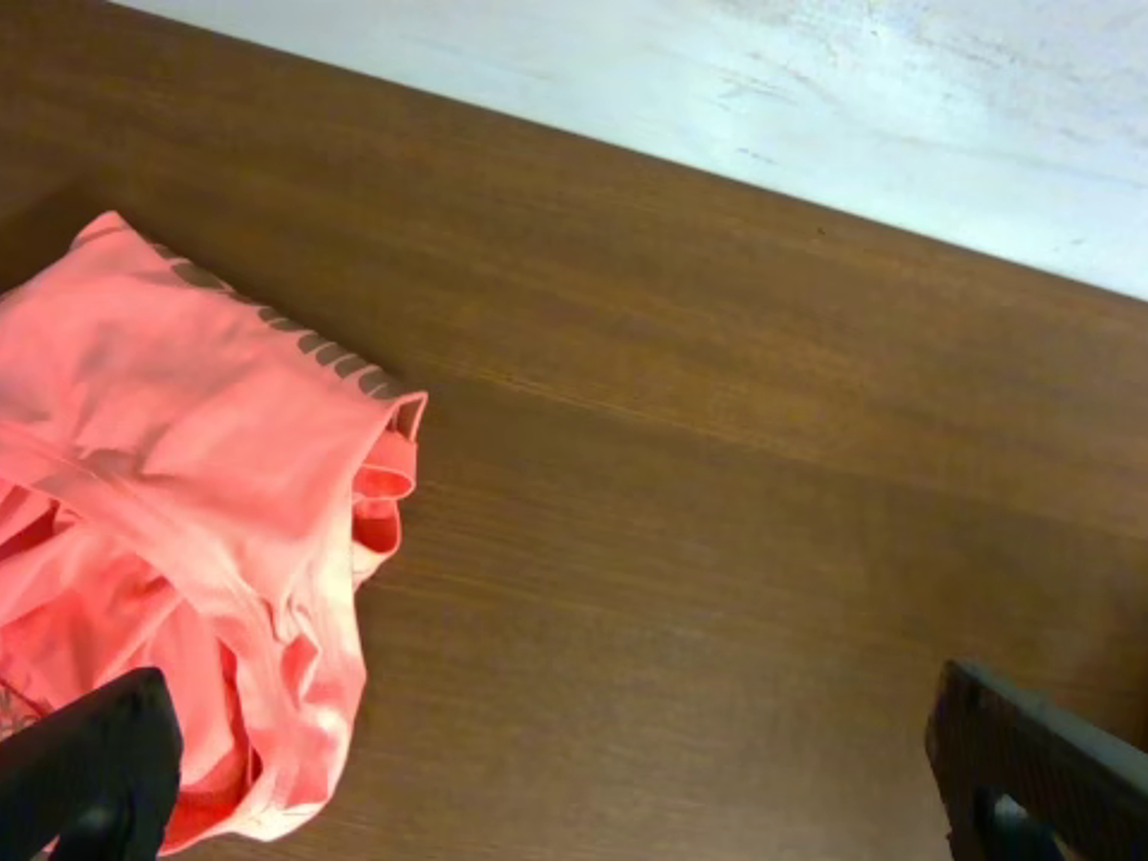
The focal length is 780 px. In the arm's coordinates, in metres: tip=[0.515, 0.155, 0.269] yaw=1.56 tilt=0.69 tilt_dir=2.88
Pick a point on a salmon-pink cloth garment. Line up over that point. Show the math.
Salmon-pink cloth garment: at (104, 510)
Going straight down, the gripper lands at: (439, 624)
Offset right in the image ≈ -0.126 m
Offset up in the image ≈ 0.043 m
Image right, in the arm's axes = (cos(yaw), sin(yaw)) = (cos(1.56), sin(1.56)) = (0.011, 1.000)
Image up, in the arm's axes = (-sin(yaw), cos(yaw)) = (-1.000, 0.011)
Move = offset right × image right + offset up × image up = -0.126 × (0.011, 1.000) + 0.043 × (-1.000, 0.011) = (-0.044, -0.126) m
New position = tip + move = (0.515, 0.155) + (-0.044, -0.126) = (0.471, 0.029) m
Length of the move = √((-0.044)² + (-0.126)²) = 0.133 m
Lined up to begin with (within 0.02 m)? 0.133 ≥ 0.02, so no
